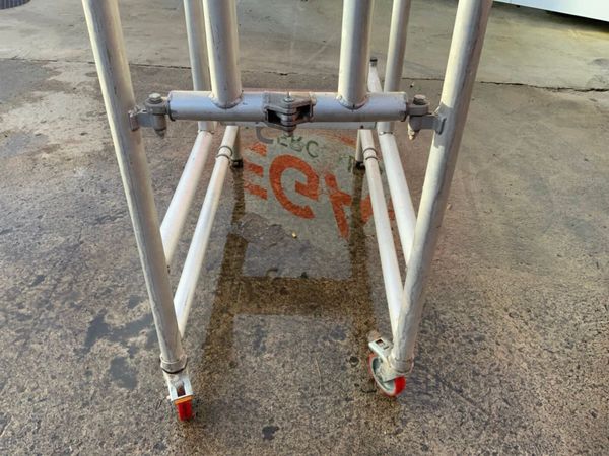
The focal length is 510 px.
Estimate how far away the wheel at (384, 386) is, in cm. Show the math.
Opposite edges: (367, 358), (404, 389)
Real size ≈ 13.5 cm
Size in the image = √((404 - 367)² + (389 - 358)²) = 48 px
Distance from the camera = focal length × real size / size in the image = 510 × 13.5 / 48 = 143.4 cm
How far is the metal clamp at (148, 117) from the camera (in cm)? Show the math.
Opposite edges: (158, 93), (158, 135)
Real size ≈ 7.6 cm
Size in the image = 135 - 93 = 42 px
Distance from the camera = focal length × real size / size in the image = 510 × 7.6 / 42 = 92.3 cm
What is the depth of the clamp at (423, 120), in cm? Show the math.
Opposite edges: (415, 95), (414, 138)
Real size ≈ 7.9 cm
Size in the image = √((415 - 414)² + (138 - 95)²) = 43 px
Distance from the camera = focal length × real size / size in the image = 510 × 7.9 / 43 = 93.7 cm
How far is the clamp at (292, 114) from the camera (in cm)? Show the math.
Opposite edges: (264, 111), (312, 111)
Real size ≈ 8.7 cm
Size in the image = 312 - 264 = 48 px
Distance from the camera = focal length × real size / size in the image = 510 × 8.7 / 48 = 92.4 cm
